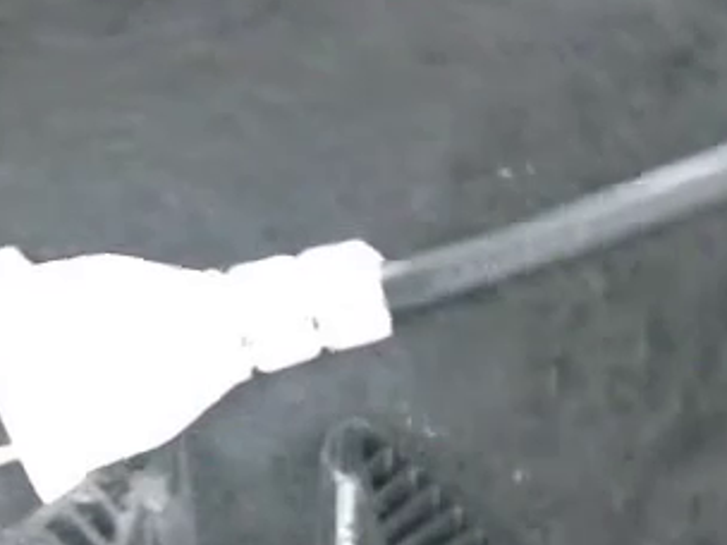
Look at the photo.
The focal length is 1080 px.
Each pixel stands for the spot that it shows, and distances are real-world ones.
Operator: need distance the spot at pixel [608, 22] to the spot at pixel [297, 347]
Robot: 4.4 cm.
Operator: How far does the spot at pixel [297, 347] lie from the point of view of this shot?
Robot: 11.4 cm.
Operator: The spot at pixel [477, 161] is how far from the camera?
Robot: 11.1 cm.
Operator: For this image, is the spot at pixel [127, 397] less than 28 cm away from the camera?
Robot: Yes.
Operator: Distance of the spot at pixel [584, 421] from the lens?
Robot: 12.3 cm.
